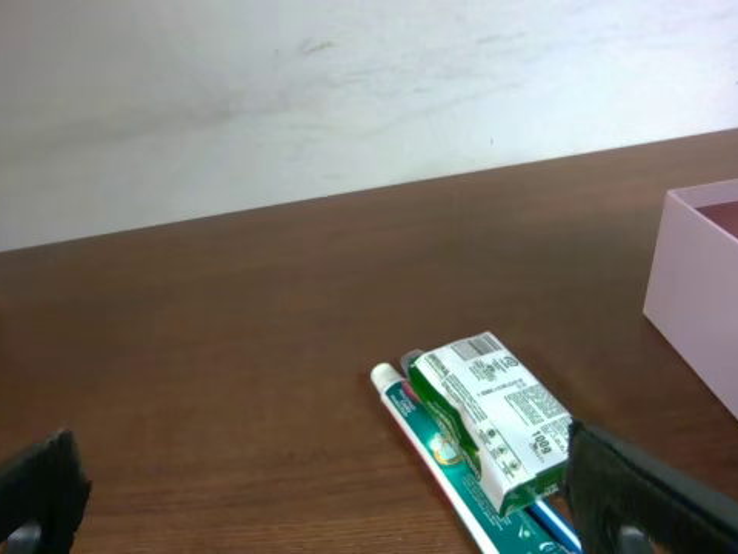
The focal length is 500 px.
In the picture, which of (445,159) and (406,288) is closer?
(406,288)

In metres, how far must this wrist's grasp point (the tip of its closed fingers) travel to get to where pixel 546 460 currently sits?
0.17

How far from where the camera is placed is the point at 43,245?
641mm

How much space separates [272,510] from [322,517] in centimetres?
2.9

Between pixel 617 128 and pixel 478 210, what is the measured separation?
21.2cm

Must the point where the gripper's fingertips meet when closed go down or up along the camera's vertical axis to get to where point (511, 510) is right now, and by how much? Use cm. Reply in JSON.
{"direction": "down", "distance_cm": 7.5}

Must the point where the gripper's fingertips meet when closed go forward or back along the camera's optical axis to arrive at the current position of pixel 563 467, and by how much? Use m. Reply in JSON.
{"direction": "forward", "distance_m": 0.140}

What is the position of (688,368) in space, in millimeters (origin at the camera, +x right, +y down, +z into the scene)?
(193, 56, 318)

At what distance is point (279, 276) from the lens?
479 millimetres

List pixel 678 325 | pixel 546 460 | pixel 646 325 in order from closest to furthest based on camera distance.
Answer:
pixel 546 460
pixel 678 325
pixel 646 325

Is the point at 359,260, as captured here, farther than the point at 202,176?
No

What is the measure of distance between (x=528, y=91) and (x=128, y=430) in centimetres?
52.3

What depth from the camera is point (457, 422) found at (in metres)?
0.26

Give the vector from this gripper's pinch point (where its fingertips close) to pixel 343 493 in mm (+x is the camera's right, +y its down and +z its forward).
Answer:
(-6, 85, 179)

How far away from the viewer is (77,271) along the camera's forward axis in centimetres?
55.5

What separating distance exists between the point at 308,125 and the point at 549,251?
0.30 meters

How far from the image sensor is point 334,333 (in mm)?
395

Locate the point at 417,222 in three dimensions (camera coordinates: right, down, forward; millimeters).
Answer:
(49, -57, 532)

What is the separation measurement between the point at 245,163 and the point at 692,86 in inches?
20.27

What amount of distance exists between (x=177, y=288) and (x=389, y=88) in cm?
31.8

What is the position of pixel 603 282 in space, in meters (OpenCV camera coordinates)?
(0.180, 0.004, 0.401)

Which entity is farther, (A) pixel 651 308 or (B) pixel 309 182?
(B) pixel 309 182

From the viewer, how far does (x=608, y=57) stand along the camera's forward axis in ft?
1.83

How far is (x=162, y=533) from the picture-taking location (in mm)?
266

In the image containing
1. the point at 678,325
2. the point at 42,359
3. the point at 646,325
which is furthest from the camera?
the point at 42,359

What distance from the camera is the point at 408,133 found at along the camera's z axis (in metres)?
0.59

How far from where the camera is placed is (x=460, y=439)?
25.6 cm
